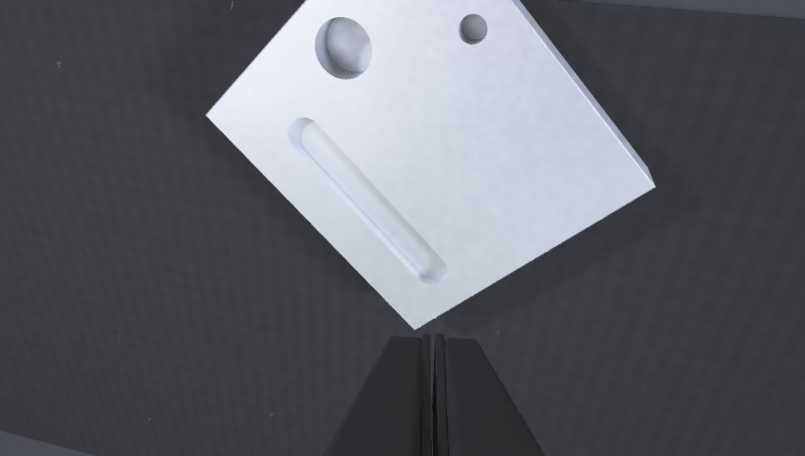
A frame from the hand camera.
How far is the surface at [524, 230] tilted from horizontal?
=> 0 deg
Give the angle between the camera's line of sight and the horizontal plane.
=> 59 deg
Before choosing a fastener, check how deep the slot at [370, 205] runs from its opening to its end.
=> 0.4 cm
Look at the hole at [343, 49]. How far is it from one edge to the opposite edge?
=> 1.9 cm
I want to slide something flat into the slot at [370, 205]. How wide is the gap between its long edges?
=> 1.4 cm
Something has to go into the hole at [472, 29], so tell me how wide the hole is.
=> 0.9 cm
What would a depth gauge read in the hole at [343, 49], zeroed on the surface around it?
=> 1.1 cm
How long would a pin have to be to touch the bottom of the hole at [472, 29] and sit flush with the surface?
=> 0.9 cm
